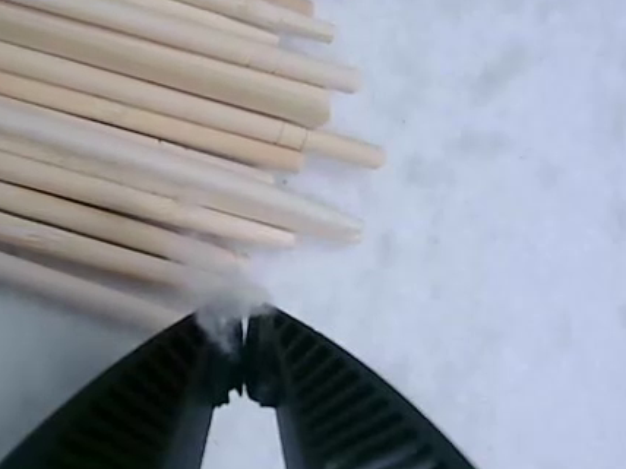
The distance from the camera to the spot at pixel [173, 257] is 143 millimetres.
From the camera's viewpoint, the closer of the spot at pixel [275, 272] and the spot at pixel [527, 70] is the spot at pixel [275, 272].
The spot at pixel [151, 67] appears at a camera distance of 146 millimetres.
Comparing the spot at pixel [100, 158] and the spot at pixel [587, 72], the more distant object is the spot at pixel [587, 72].
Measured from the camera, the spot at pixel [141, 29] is 146 millimetres away.
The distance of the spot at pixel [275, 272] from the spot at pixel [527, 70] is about 87 millimetres.
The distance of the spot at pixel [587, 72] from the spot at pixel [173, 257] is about 122 millimetres.
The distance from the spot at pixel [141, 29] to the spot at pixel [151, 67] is 9 millimetres.
